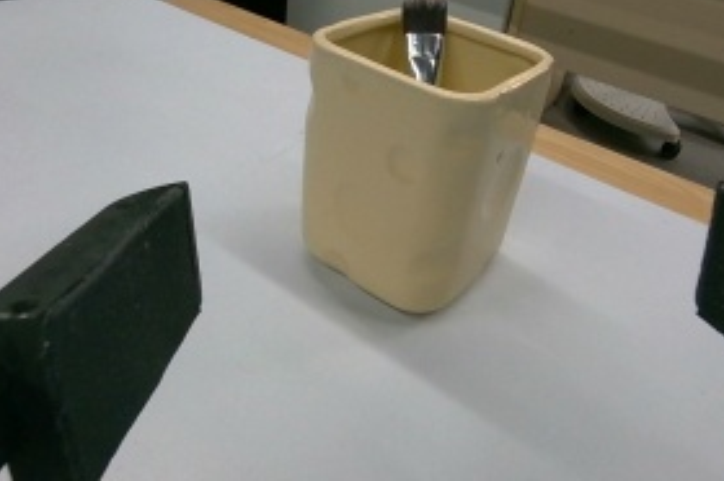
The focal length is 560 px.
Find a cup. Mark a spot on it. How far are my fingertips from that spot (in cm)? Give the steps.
Where the fingertips would meet: at (444, 202), depth ≈ 11.2 cm
Cup: at (417, 148), depth ≈ 20.0 cm
Forward = object depth − fingertip depth = 20.0 − 11.2 = 8.8 cm
Right of the fingertips ≈ -0.3 cm
Down from the fingertips ≈ -1.4 cm
Distance = √(forward² + right² + down²) = √(8.8² + (-0.3)² + (-1.4)²) = 8.9 cm
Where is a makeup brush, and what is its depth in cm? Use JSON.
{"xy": [425, 1], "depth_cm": 25.8}
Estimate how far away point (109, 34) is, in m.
0.482
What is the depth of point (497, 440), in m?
0.201
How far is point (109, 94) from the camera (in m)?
0.388
